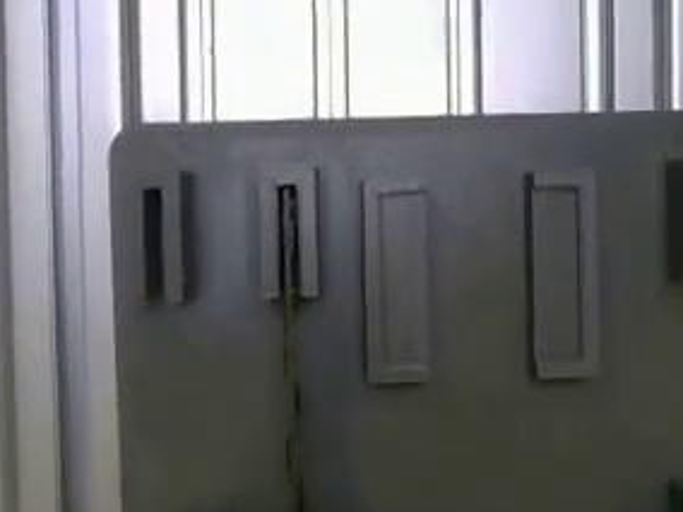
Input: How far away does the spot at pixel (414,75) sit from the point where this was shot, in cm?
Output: 28.2 centimeters
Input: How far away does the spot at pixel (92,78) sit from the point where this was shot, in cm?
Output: 27.9 centimeters
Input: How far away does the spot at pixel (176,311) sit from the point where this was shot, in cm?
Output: 27.5 centimeters
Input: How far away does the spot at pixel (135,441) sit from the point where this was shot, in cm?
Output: 27.5 centimeters
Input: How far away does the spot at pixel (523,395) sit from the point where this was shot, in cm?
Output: 27.7 centimeters
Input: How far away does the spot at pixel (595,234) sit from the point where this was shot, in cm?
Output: 26.8 centimeters
